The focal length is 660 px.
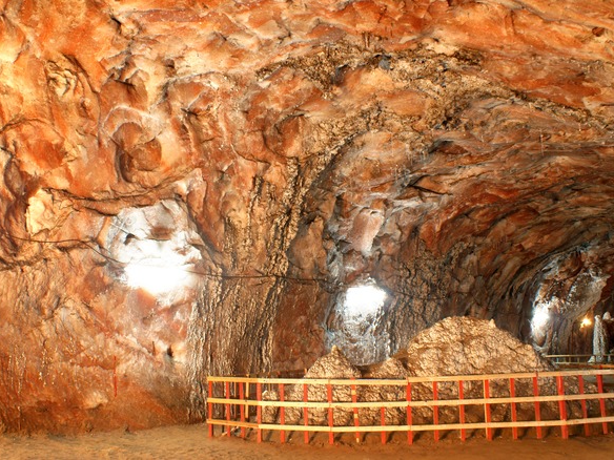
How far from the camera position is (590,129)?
475 inches

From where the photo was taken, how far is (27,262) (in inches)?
388

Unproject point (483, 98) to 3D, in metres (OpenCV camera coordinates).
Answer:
(2.99, -2.24, 11.29)

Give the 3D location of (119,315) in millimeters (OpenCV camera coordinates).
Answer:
(-3093, 1412, 10738)

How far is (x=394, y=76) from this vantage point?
1056 cm

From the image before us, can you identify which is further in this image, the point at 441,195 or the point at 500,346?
the point at 441,195

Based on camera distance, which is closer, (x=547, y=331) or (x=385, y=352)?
(x=385, y=352)

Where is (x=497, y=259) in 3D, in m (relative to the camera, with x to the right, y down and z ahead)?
(6.15, 0.97, 21.44)

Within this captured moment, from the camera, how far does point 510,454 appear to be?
27.0 ft

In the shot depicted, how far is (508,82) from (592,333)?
2434cm

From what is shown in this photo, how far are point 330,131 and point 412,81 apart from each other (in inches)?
81.8

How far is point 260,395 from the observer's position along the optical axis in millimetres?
9210

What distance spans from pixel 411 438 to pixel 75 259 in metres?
5.74

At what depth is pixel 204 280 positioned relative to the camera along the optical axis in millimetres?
11687

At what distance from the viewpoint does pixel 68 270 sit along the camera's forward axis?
10.2 meters

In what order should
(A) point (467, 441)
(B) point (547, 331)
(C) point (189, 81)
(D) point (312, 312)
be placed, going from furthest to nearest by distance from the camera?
(B) point (547, 331)
(D) point (312, 312)
(C) point (189, 81)
(A) point (467, 441)

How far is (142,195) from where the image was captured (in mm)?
10991

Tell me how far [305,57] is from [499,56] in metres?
2.85

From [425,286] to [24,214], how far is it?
11763 mm

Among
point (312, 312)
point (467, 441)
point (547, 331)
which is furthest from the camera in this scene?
point (547, 331)

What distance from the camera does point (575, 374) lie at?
906 centimetres

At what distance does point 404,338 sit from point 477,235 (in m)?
3.92

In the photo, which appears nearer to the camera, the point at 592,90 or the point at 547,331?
the point at 592,90
